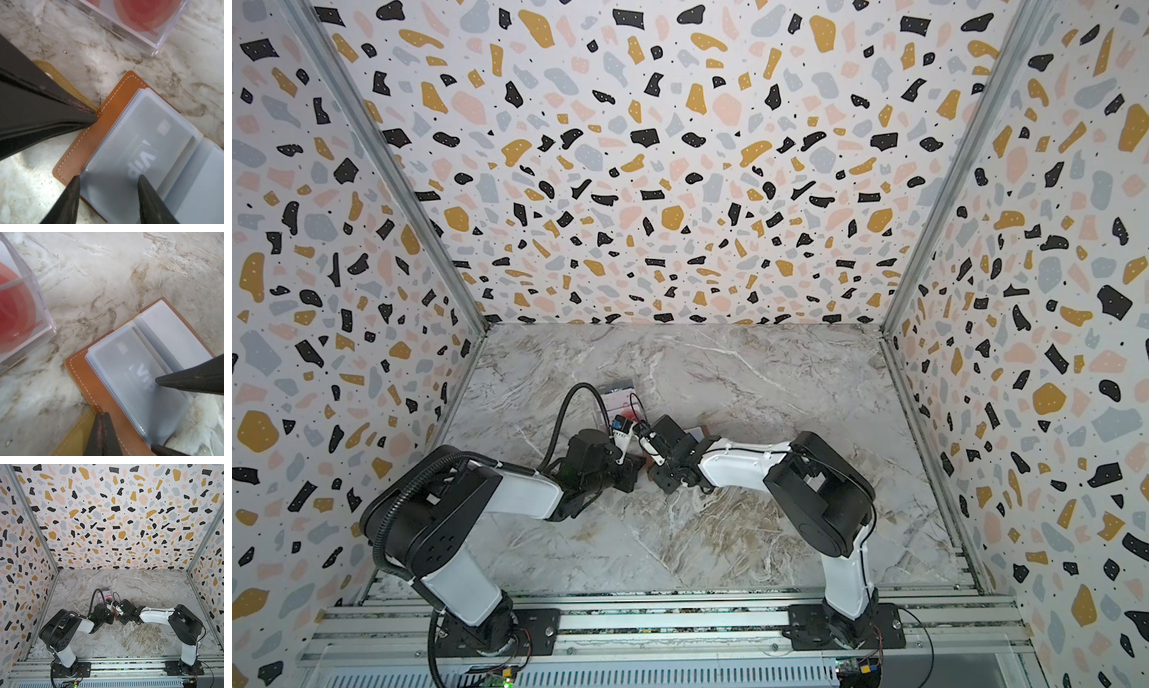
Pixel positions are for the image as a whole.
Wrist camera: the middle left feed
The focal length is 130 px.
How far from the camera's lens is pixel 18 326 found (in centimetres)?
8.5

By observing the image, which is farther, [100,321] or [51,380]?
[100,321]

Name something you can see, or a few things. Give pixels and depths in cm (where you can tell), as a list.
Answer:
- card holder (91,387): 10.2 cm
- clear case (10,284)
- marble table (119,270): 17.9 cm

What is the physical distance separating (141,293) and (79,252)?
9.5 centimetres

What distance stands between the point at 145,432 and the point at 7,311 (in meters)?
0.13

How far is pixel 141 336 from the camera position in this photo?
0.13 meters

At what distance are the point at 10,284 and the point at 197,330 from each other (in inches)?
8.38

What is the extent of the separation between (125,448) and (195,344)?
12.5cm

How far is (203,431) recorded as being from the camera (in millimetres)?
128

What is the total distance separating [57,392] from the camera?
0.312 ft

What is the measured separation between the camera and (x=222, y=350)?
0.19 meters

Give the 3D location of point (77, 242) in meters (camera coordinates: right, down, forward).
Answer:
(-0.047, -0.126, 0.171)

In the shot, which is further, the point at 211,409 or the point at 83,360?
the point at 211,409

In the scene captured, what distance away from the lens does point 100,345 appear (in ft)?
0.37

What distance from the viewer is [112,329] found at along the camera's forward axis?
0.445 ft

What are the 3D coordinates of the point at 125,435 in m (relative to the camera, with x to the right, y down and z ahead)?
(0.010, 0.067, 0.098)

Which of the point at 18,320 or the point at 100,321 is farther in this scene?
the point at 100,321

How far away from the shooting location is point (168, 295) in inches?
7.67
